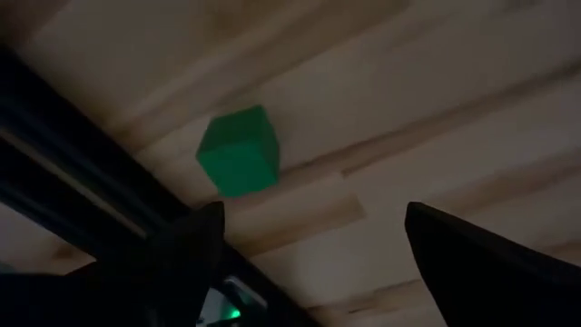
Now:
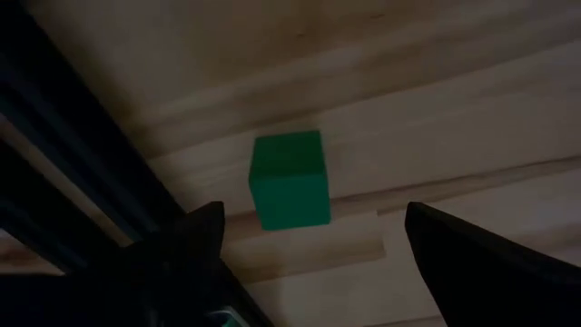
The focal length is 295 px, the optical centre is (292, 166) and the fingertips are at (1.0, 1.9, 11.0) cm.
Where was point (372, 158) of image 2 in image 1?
[319, 121]
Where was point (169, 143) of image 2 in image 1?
[147, 136]
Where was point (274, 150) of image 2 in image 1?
[224, 126]
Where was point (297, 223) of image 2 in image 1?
[251, 187]
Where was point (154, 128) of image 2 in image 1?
[134, 126]
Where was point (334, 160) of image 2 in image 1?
[284, 130]
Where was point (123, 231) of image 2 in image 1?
[132, 221]
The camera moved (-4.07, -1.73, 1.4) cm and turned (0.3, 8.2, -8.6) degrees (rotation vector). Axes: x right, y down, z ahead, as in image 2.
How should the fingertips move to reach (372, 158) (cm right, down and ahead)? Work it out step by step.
In image 1: (319, 121)
Lens distortion: small
Without the rotation = (319, 121) rotated by (-0.3, -8.2, 8.6) degrees = (283, 124)
Disparity in x = 283 - 372 = -89 px
Pixels from centre = 283 - 292 = -9 px
Depth = (focal length * move right - pixels from centre * move ahead) / disparity = (295 * (-4.07) - (-9) * 1.4) / (-89) = (-1200.65 - (-12.6)) / (-89) = -1188.05 / (-89) = 13.3 cm
Right of the camera = (x - centre x) * depth / focal length = (372 - 292) * 13.3 / 295 = 3.6 cm
Down from the camera = (y - centre y) * depth / focal length = (158 - 166) * 13.3 / 295 = -0.4 cm
From the fingertips = (right, down, depth) - fingertips = (3.6, -0.4, 13.3) - (1.0, 1.9, 11.0) = (2.6, -2.3, 2.3) cm
Between the fingers? no
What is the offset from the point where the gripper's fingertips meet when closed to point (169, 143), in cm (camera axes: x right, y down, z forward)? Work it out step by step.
In image 1: (147, 136)
Lens distortion: small
Without the rotation = (147, 136) rotated by (-0.3, -8.2, 8.6) degrees = (97, 109)
Disparity in x = 97 - 169 = -72 px
Pixels from centre = 97 - 292 = -195 px
Depth = (focal length * move right - pixels from centre * move ahead) / disparity = (295 * (-4.07) - (-195) * 1.4) / (-72) = (-1200.65 - (-273)) / (-72) = -927.65 / (-72) = 12.9 cm
Right of the camera = (x - centre x) * depth / focal length = (169 - 292) * 12.9 / 295 = -5.4 cm
Down from the camera = (y - centre y) * depth / focal length = (143 - 166) * 12.9 / 295 = -1.0 cm
From the fingertips = (right, down, depth) - fingertips = (-5.4, -1.0, 12.9) - (1.0, 1.9, 11.0) = (-6.4, -2.9, 1.9) cm
Between the fingers? no
